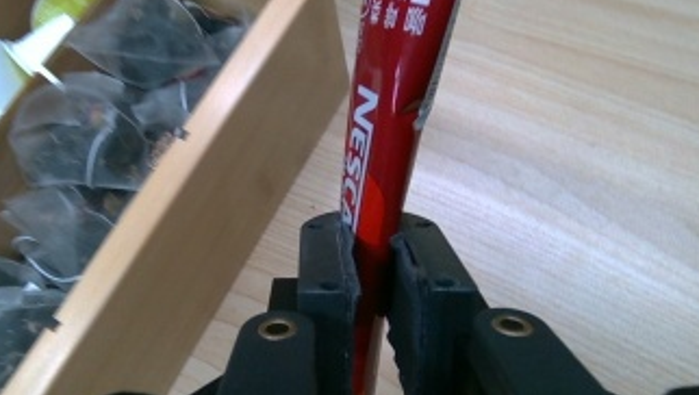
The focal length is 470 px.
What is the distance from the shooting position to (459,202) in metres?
0.210

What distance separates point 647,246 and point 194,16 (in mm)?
206

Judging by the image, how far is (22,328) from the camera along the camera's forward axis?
0.149 meters

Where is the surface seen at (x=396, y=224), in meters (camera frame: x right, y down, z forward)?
(0.009, 0.005, 0.091)

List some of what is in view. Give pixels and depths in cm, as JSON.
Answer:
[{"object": "box wall", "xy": [192, 239], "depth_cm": 16.3}, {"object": "sachet", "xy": [396, 96], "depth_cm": 7.9}]

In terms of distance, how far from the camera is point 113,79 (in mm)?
168

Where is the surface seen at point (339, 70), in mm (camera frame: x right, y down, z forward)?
(-5, -58, 220)

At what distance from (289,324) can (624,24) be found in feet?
0.783

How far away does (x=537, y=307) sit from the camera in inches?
7.48

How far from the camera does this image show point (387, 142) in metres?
0.082

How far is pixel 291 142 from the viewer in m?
0.205

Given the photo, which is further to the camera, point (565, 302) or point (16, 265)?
point (565, 302)

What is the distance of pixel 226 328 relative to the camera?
0.200 metres

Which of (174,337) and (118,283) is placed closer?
(118,283)

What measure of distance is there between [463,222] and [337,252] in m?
0.130

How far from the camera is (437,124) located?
0.740 feet

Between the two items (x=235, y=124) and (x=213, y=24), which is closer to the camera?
(x=235, y=124)

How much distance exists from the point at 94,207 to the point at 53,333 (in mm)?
52
